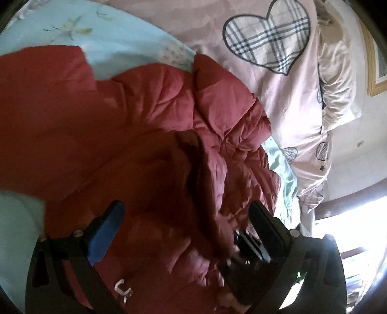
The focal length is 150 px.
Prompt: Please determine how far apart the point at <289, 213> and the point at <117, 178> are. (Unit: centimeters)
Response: 92.5

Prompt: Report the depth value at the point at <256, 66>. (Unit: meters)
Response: 0.255

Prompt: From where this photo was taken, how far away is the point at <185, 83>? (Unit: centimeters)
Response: 21.4

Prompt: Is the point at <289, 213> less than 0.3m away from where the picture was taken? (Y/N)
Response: N

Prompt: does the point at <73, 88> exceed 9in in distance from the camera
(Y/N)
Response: N

